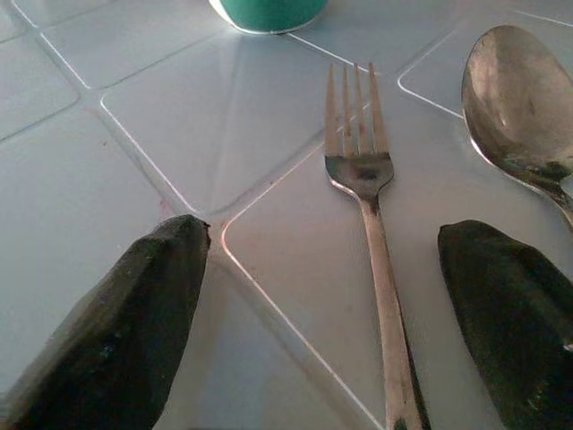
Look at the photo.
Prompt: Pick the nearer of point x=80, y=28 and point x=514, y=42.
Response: point x=514, y=42

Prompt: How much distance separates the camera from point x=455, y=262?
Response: about 3.6in

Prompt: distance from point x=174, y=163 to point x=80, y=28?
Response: about 6.2in

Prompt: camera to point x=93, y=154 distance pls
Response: about 5.6in

